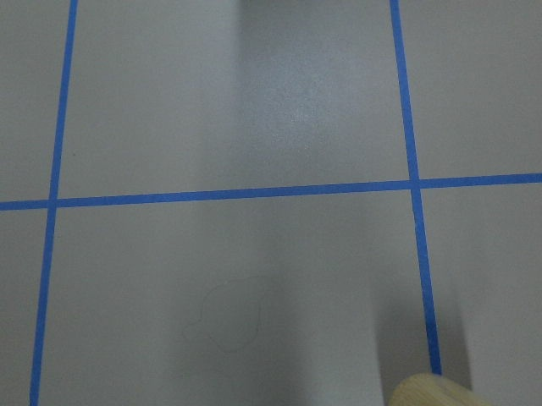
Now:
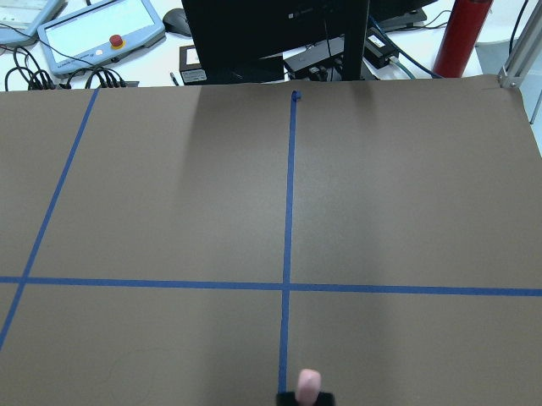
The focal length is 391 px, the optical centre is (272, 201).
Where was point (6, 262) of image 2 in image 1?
[21, 182]
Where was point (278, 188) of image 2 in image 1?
[382, 47]
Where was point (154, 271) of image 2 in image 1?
[230, 176]
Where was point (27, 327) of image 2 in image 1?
[76, 264]
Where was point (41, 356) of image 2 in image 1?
[104, 298]
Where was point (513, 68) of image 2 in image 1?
out of view
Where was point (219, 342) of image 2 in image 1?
[337, 262]
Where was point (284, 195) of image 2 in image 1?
[392, 58]
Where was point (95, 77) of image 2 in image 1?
out of view
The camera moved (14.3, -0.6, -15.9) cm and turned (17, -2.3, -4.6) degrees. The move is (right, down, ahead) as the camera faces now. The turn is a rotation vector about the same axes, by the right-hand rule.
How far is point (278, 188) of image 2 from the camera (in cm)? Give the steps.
Match in image 1: (382, 47)
Lens distortion: small
With the camera's turn undone = (382, 47) rotated by (-17, 2.3, 4.6) degrees = (398, 178)
Disparity in x = 398 - 278 = 120 px
Pixels from centre = 398 - 272 = 126 px
Depth = (focal length × move right - pixels from centre × move ahead) / disparity = (391 × 14.3 - 126 × (-15.9)) / 120 = (5591.3 - (-2003.4)) / 120 = 7594.7 / 120 = 63.3 cm
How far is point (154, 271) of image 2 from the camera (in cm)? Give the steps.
Match in image 1: (230, 176)
Lens distortion: small
With the camera's turn undone = (230, 176) rotated by (-17, 2.3, 4.6) degrees = (243, 291)
Disparity in x = 243 - 154 = 89 px
Pixels from centre = 243 - 272 = -29 px
Depth = (focal length × move right - pixels from centre × move ahead) / disparity = (391 × 14.3 - (-29) × (-15.9)) / 89 = (5591.3 - 461.1) / 89 = 5130.2 / 89 = 57.6 cm
